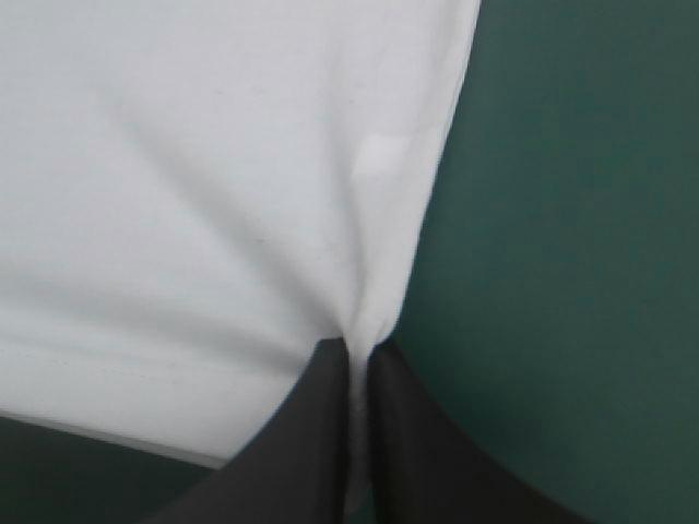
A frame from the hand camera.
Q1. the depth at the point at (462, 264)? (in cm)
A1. Around 19.9 centimetres.

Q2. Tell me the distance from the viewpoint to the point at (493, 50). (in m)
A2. Around 0.214 metres.

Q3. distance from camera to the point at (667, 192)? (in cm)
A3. Around 19.8 centimetres.

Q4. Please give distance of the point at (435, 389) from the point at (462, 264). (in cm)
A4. Around 4.6 centimetres.

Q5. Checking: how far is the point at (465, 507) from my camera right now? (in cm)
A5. Around 6.1 centimetres.

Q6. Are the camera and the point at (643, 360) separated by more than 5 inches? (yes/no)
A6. Yes.

